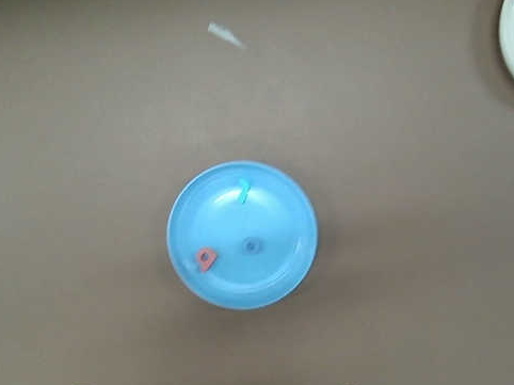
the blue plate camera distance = 563 mm
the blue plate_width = 199 mm
